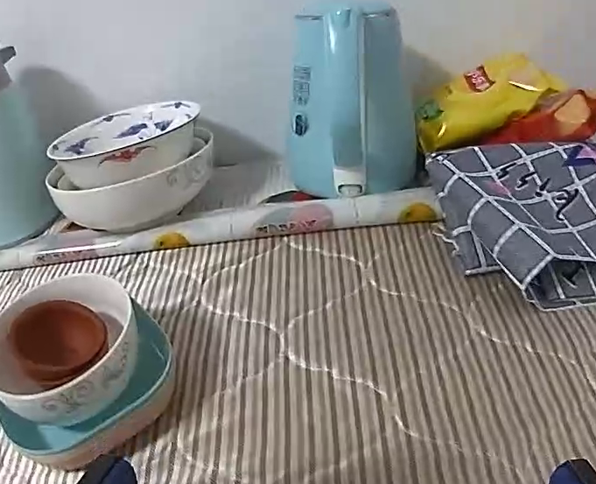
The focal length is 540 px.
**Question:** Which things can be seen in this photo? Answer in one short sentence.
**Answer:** There are bowls, a blue kettle, a teal jug, a rolled printed sheet, a checked cloth, shiny packets and a blue-green container on a striped quilted cover.

**Question:** what depth is the point at (195, 21) at
**Answer:** Its depth is about 617 millimeters.

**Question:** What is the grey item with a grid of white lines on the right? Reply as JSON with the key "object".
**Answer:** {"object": "cloth"}

**Question:** Tell me the distance from the camera to the point at (563, 255).
**Answer:** The depth is 389 millimeters.

**Question:** I want to know how far the blue kettle @ (351, 103) is from the camera.
**Answer:** Approximately 463 millimeters.

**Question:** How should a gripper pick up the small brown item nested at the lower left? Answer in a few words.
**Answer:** Gently pinch its rim and lift straight up.

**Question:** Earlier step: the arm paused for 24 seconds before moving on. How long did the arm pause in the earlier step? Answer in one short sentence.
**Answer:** The arm paused for 24 seconds.

